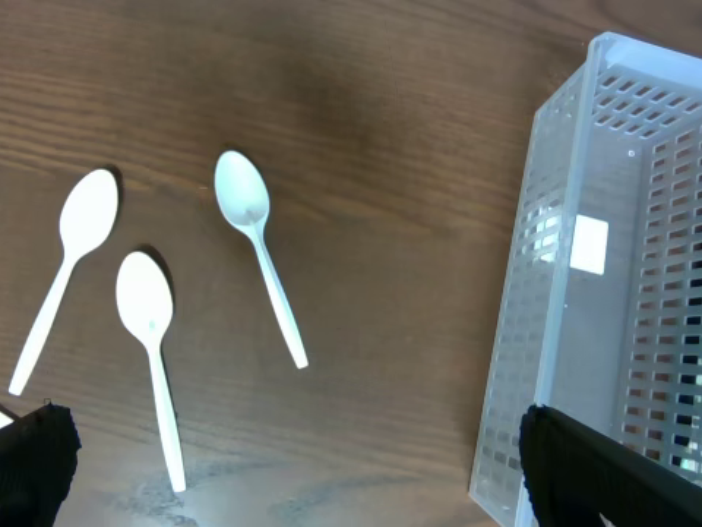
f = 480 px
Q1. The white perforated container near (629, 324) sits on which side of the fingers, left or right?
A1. Right, no doubt.

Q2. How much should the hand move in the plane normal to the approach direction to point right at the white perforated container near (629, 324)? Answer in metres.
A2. You'd move 0.268 metres right and 0.135 metres down.

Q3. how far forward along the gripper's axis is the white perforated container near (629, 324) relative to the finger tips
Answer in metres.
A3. Looks like 0.246 metres.

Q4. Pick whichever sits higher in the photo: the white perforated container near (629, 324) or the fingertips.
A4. In the photo, the white perforated container near (629, 324) appears higher than the fingertips.

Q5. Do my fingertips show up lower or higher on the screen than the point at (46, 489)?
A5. The fingertips are higher in the shot.

